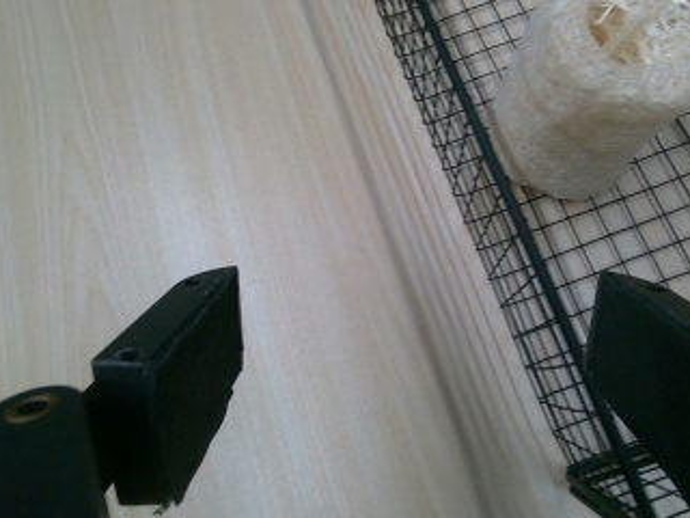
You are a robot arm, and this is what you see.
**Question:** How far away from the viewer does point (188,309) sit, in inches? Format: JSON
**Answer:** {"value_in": 3.1}

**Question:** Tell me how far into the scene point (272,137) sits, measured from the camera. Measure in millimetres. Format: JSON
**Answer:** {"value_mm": 232}

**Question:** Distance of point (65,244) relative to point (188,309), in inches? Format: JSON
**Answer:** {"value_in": 7.5}

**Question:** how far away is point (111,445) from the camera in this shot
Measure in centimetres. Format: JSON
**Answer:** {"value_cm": 6.7}

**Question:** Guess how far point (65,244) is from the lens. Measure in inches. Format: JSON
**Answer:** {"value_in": 9.2}

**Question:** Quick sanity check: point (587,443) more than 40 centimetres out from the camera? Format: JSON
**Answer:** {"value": false}

